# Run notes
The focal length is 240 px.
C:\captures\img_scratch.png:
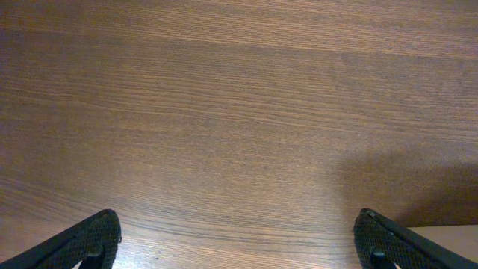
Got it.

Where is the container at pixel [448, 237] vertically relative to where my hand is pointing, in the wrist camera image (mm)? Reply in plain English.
The vertical component of the container at pixel [448, 237]'s offset from the gripper axis, in the wrist image, is 176 mm down.

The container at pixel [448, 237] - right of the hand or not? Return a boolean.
true

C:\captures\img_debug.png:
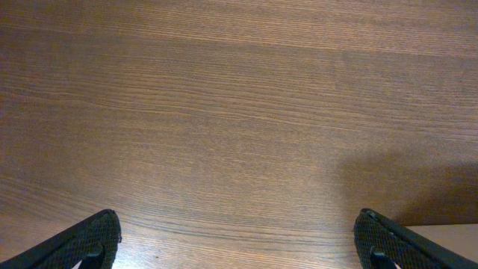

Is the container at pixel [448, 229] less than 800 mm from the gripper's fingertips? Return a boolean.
true

